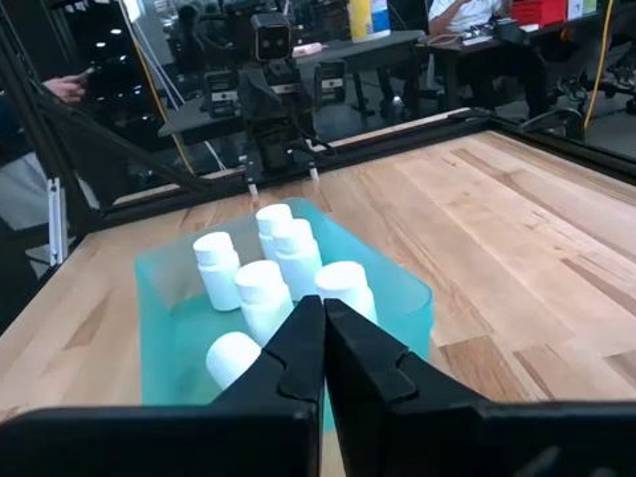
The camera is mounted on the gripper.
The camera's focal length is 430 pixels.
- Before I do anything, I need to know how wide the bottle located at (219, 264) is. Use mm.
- The bottle located at (219, 264) is approximately 37 mm in width.
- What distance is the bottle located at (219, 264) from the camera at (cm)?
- Seen from the camera, the bottle located at (219, 264) lies at a depth of 40 cm.
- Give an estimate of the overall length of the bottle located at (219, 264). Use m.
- The object referred to as the bottle located at (219, 264) is roughly 0.08 m long.
